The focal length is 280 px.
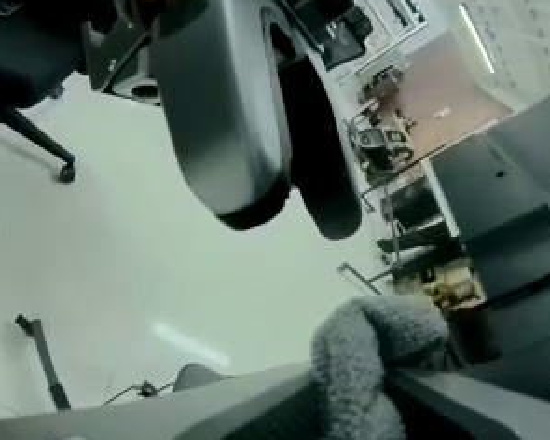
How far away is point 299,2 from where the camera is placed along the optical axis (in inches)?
4.83

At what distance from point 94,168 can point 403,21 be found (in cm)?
491.8

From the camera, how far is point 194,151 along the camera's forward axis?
0.077 m

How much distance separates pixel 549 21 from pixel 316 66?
150.27 inches

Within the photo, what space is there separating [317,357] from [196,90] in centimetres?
9.1

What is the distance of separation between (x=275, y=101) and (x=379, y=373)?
0.093 m

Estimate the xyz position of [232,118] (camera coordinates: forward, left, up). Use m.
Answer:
(0.071, 0.011, 0.025)

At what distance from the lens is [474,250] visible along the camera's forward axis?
0.791 ft

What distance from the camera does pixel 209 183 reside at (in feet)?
0.248

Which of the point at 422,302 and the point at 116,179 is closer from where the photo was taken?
the point at 422,302

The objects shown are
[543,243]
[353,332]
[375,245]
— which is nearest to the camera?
[353,332]

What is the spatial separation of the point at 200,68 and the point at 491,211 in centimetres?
31.4

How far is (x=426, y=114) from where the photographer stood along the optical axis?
4733 millimetres

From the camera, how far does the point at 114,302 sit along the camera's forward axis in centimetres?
94.3

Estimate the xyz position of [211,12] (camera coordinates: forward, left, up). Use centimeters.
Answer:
(7.3, 2.1, 5.9)

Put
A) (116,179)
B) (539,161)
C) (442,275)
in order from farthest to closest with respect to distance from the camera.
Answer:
1. (442,275)
2. (116,179)
3. (539,161)

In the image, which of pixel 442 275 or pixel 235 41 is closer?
pixel 235 41

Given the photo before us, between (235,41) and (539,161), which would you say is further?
(539,161)

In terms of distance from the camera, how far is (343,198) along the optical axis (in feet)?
0.443

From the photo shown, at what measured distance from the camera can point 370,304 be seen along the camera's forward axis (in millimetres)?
96

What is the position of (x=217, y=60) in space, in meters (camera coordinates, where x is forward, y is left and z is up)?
(0.072, 0.017, 0.042)

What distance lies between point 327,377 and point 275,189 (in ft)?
0.208

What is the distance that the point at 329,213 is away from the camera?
140 millimetres
